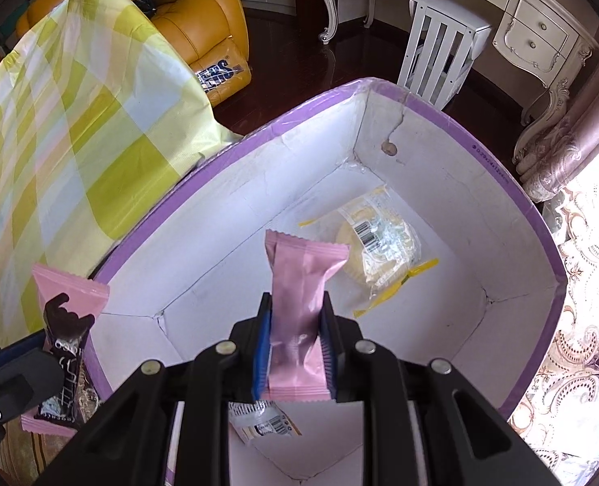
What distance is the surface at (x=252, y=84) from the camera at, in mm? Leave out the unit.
968
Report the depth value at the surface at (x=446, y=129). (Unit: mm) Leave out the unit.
157
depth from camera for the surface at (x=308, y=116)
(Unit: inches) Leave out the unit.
6.4
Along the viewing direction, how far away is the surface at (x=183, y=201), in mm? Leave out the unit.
147
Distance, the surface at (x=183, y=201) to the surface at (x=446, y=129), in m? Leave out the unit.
0.200
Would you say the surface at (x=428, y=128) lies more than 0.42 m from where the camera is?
no
